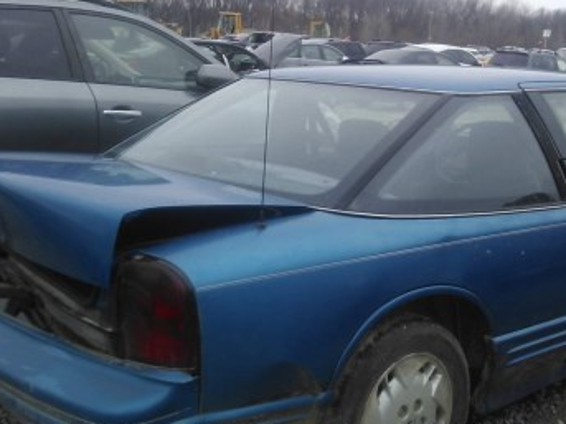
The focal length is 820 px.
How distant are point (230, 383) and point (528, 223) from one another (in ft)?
4.40

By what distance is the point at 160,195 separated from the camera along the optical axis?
7.86 feet

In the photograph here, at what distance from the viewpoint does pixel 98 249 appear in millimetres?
2159

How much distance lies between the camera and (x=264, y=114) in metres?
3.29

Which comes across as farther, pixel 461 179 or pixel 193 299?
pixel 461 179

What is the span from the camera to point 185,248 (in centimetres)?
220

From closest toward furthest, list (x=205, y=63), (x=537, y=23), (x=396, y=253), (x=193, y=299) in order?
(x=193, y=299) < (x=396, y=253) < (x=205, y=63) < (x=537, y=23)

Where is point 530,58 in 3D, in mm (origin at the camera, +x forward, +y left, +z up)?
(20983, -6370, 3946)

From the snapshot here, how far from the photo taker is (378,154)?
275 cm

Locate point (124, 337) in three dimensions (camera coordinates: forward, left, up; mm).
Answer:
(2191, 421, -334)

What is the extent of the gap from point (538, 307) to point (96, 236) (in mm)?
1652

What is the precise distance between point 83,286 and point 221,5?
4.12m

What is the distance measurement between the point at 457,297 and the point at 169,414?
1079mm

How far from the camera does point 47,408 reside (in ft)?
7.22

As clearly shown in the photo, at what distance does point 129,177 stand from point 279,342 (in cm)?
85

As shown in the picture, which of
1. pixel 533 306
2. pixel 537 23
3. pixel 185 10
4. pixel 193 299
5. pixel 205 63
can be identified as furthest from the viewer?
pixel 537 23

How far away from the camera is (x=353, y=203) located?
257cm

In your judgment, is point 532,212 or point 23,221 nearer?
point 23,221

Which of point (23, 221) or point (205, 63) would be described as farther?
point (205, 63)

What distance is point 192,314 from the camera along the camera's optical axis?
2.08 meters

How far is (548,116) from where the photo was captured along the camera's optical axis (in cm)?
328

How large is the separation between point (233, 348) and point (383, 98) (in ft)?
4.32

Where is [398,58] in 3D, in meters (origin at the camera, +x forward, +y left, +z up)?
(17.47, -2.46, 3.26)
